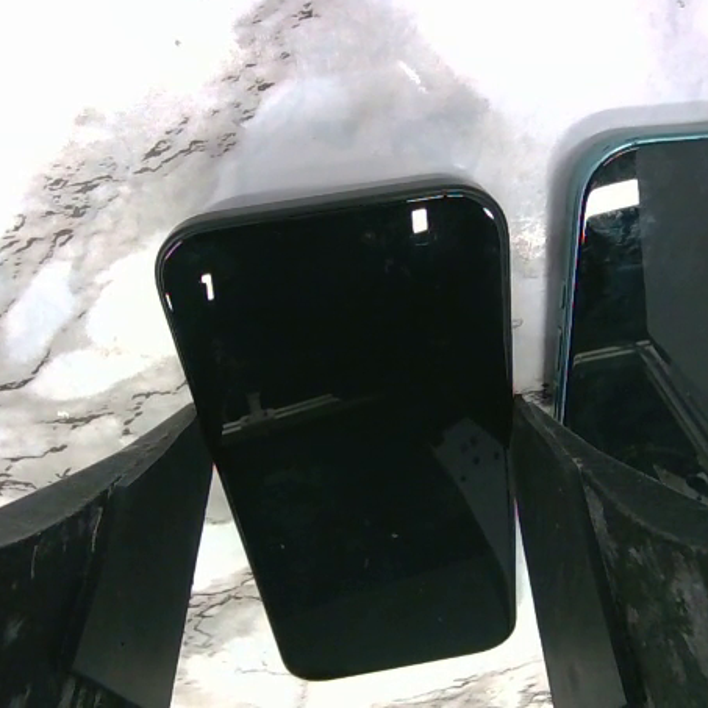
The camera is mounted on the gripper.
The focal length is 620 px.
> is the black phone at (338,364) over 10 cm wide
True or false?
False.
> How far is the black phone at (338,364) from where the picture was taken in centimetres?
13.4 cm.
